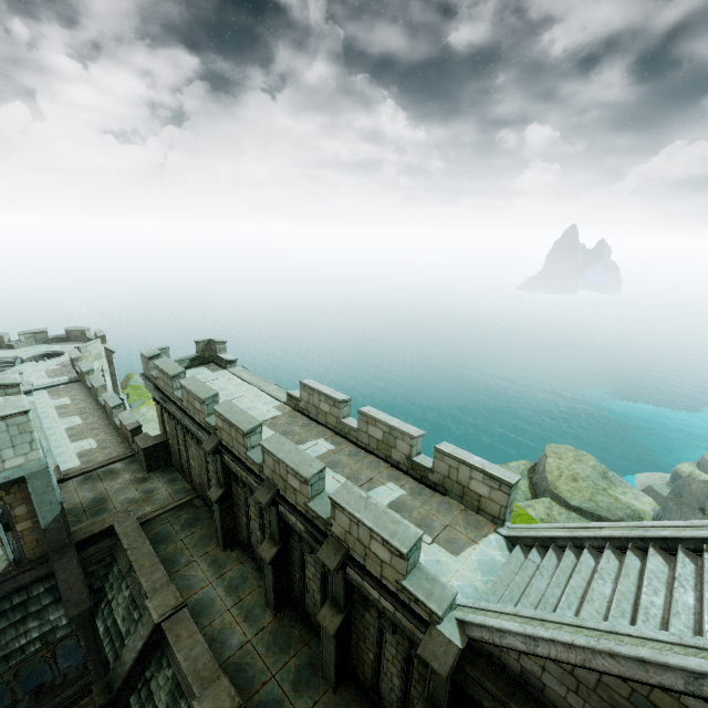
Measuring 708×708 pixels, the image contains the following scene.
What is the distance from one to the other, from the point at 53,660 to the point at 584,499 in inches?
848

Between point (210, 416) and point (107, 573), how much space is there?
24.2ft

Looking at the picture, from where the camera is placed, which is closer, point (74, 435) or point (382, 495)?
point (382, 495)

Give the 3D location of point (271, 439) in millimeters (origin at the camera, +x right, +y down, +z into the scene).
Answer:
(-2406, 2503, 10336)

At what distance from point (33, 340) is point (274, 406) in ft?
115

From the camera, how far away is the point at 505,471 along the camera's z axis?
30.5 feet

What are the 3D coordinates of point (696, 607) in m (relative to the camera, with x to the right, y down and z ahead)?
(5.09, 3.78, 5.27)

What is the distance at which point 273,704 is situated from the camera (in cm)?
936

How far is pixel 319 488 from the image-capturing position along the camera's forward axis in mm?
9273

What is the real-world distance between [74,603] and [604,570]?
16169mm

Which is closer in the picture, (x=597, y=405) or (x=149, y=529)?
(x=149, y=529)

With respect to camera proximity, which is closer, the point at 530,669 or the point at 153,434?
the point at 530,669

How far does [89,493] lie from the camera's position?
16.3 meters

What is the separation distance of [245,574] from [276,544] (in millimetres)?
3367

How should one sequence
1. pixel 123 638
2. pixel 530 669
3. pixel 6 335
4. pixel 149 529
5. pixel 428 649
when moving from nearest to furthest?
1. pixel 530 669
2. pixel 428 649
3. pixel 123 638
4. pixel 149 529
5. pixel 6 335

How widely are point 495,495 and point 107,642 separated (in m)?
13.7

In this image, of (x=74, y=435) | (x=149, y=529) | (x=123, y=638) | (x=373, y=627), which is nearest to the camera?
(x=373, y=627)

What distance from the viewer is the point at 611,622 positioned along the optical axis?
546 centimetres

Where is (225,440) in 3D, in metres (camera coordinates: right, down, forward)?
(-4.45, 3.00, 12.21)

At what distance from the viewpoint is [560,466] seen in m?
17.8

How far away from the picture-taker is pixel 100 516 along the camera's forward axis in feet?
49.6

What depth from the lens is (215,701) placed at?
869 centimetres

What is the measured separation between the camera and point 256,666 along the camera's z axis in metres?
10.2
